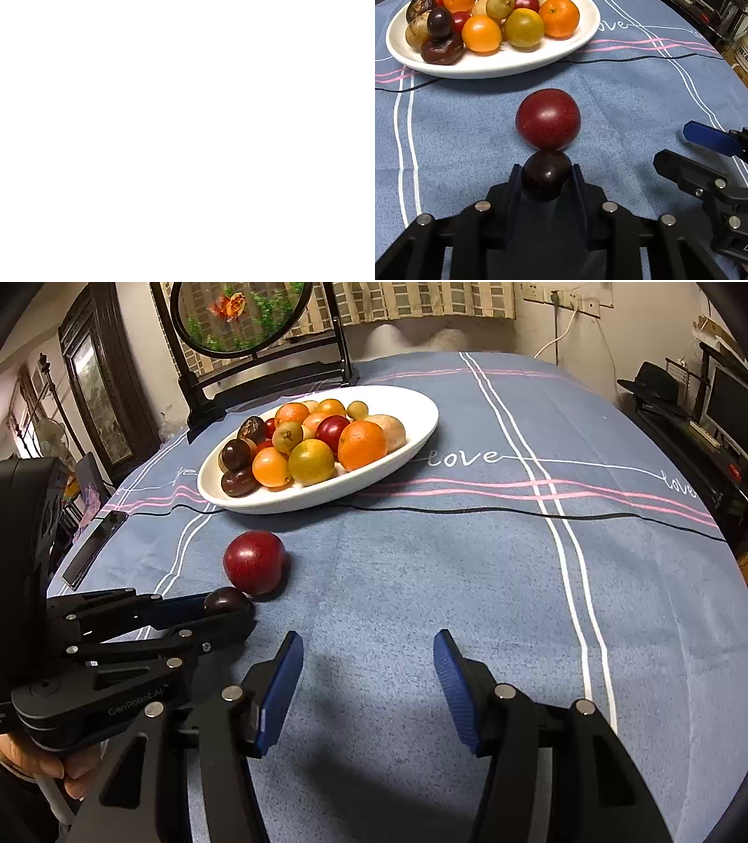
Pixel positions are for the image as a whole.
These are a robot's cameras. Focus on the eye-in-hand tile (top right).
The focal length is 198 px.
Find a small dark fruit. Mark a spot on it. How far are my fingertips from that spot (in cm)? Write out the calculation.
Where the fingertips would meet: at (544, 170), depth: about 13.1 cm
Small dark fruit: at (546, 176), depth: about 10.6 cm
Forward = object depth - fingertip depth = 10.6 - 13.1 = -2.5 cm
Right of the fingertips: about 0.1 cm
Down from the fingertips: about -0.3 cm
Total distance = sqrt(forward^2 + right^2 + down^2) = sqrt((-2.5)^2 + 0.1^2 + (-0.3)^2) = 2.5 cm
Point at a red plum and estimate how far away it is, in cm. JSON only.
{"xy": [549, 119], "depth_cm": 11.5}
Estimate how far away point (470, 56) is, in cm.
17.3
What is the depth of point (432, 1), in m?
0.18
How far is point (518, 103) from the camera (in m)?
0.16
